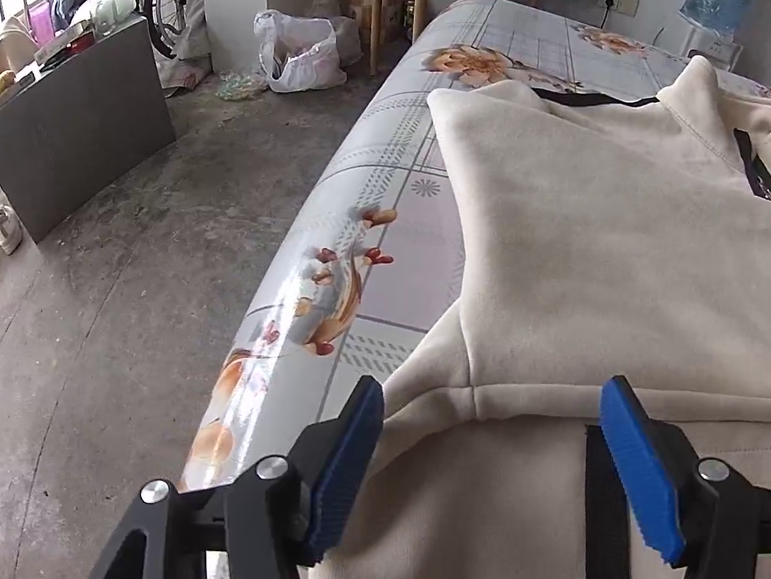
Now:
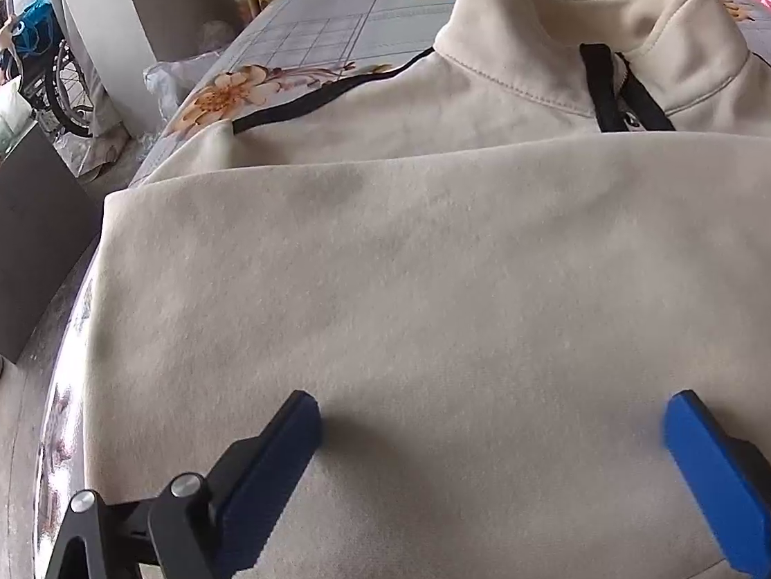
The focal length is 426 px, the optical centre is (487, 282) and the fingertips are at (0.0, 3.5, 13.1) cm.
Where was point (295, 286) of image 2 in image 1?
[625, 204]
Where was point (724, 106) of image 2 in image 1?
out of view
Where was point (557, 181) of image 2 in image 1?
[749, 213]
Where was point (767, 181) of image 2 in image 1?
out of view
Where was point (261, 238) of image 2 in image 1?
[599, 169]
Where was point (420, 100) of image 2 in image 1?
[651, 128]
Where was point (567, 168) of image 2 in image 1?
[753, 209]
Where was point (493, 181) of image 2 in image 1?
[722, 198]
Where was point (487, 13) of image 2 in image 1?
[701, 91]
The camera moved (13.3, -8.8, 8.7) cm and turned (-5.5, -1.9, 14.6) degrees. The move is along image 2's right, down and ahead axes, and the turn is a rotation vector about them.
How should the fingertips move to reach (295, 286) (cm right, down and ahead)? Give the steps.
Same point in image 1: (625, 204)
Lens distortion: small
Without the rotation = (625, 204) rotated by (5.5, 1.9, -14.6) degrees = (614, 124)
Parallax in x = 614 - 295 = 319 px
Pixels from centre = 614 - 487 = 127 px
Depth = (focal length * move right - pixels from centre * move ahead) / parallax = (426 * 13.3 - 127 * 8.7) / 319 = (5665.8 - 1104.9) / 319 = 4560.9 / 319 = 14.3 cm
Right of the camera ~ -6.9 cm
Down from the camera ~ 0.1 cm
Offset = (right, down, depth) - fingertips = (-6.9, 0.1, 14.3) - (0.0, 3.5, 13.1) = (-6.9, -3.4, 1.2) cm
Between the fingers? no
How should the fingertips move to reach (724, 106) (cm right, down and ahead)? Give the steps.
Same point in image 1: out of view, so can't triangulate
Estimated depth ~ 18.6 cm
Right of the camera ~ 12.5 cm
Down from the camera ~ -9.3 cm
Offset = (right, down, depth) - fingertips = (12.5, -9.3, 18.6) - (0.0, 3.5, 13.1) = (12.5, -12.8, 5.5) cm
Between the fingers? no
